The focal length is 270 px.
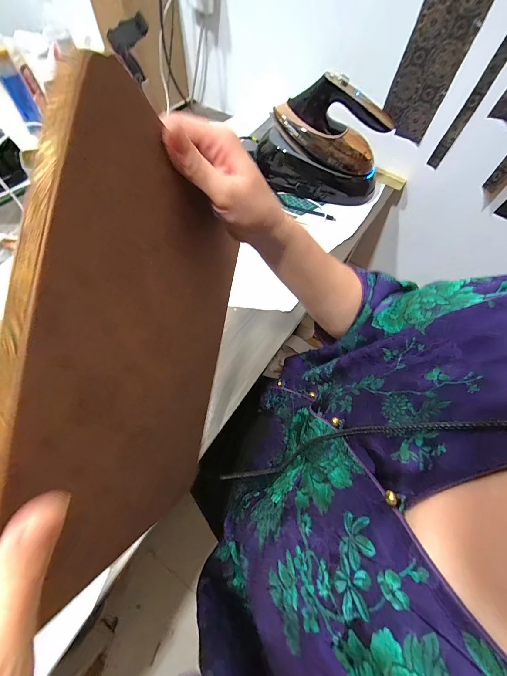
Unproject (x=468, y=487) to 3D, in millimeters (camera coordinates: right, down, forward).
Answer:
(122, 85, 154)

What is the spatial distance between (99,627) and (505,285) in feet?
4.109

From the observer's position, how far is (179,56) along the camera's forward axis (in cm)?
82.8

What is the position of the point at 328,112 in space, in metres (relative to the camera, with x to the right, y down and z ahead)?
(0.172, -0.520, 0.626)

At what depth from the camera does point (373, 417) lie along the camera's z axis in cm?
24.6

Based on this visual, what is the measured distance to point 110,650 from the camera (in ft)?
2.538

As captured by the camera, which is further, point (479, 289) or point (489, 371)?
point (479, 289)

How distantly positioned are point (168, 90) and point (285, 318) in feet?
2.605

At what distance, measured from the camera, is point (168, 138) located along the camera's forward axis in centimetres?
18.7

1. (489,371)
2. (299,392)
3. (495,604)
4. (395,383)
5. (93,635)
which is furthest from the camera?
(93,635)

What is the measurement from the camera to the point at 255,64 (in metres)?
0.815

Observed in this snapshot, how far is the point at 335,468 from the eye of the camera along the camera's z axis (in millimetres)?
245

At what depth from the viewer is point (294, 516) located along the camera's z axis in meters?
0.251

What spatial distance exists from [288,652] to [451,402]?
213 mm

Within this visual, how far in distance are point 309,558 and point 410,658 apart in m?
0.088

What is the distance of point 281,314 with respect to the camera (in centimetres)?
51.2

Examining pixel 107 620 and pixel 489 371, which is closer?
pixel 489 371

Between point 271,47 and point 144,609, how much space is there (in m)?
1.695

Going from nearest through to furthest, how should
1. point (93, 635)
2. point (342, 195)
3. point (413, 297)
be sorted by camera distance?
1. point (413, 297)
2. point (342, 195)
3. point (93, 635)

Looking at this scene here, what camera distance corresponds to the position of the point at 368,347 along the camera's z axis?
30.9 cm

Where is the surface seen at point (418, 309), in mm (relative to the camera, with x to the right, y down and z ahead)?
(174, -31, 286)

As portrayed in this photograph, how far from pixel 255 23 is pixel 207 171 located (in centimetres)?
79.0

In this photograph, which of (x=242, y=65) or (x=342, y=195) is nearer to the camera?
(x=342, y=195)
